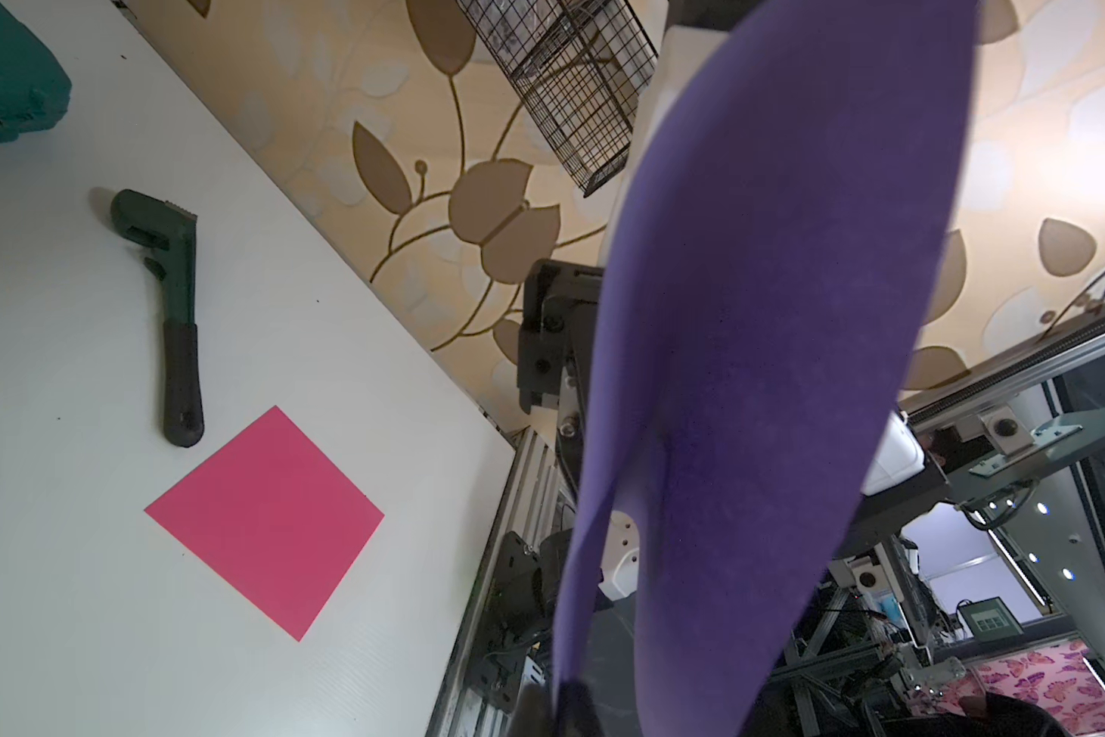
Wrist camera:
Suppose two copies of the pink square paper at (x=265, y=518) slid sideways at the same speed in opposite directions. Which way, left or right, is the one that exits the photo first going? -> left
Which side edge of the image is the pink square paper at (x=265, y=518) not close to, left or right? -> right
